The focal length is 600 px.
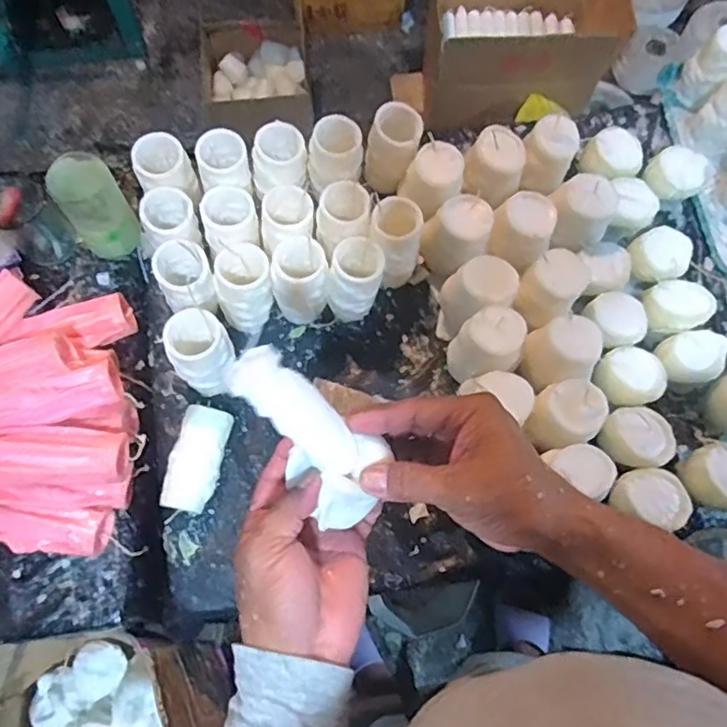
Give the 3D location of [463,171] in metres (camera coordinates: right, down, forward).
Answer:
(0.121, -0.234, 0.731)

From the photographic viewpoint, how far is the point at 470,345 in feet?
2.13

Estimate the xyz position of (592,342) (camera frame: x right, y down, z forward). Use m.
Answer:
(0.252, -0.023, 0.657)

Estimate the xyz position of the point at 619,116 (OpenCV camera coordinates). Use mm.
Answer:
(363, -351, 852)

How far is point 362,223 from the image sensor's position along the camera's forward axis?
68.0 cm

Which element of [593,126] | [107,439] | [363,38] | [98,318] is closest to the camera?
[107,439]

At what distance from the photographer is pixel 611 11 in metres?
1.20

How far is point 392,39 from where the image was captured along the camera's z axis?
175.9 centimetres

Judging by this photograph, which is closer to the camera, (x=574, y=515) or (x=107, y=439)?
(x=574, y=515)

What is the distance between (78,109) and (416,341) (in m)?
1.45

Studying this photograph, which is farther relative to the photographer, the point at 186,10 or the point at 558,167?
the point at 186,10

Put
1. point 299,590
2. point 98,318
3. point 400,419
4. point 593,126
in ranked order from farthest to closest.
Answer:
1. point 593,126
2. point 98,318
3. point 400,419
4. point 299,590

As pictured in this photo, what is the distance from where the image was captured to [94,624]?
0.63 metres

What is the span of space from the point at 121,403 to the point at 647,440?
57.1 centimetres

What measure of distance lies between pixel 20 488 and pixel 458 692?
488mm

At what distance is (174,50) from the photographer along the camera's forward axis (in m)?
1.76

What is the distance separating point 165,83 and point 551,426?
1571 mm

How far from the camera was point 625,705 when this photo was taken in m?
0.29

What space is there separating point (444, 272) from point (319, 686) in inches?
20.31

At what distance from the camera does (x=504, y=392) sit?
0.63 meters

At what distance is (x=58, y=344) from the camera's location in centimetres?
64.0

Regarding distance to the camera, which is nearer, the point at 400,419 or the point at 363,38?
the point at 400,419

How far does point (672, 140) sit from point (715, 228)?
0.14 meters
